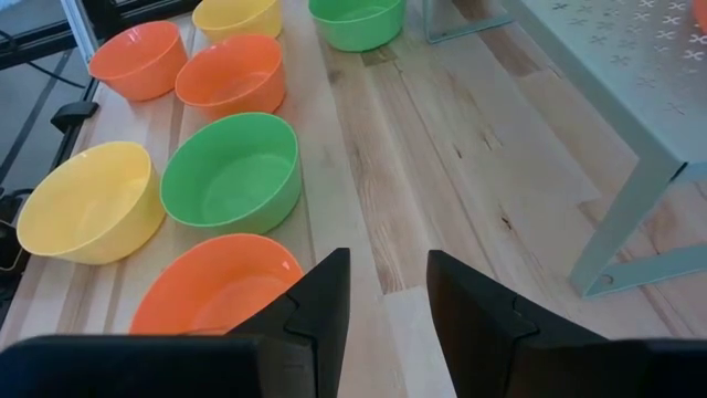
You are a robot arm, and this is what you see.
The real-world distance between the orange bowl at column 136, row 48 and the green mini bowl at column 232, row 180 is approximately 0.300 m.
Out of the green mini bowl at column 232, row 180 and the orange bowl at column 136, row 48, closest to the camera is the green mini bowl.
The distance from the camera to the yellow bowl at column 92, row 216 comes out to 0.350 m.
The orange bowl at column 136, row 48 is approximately 0.112 m in width.
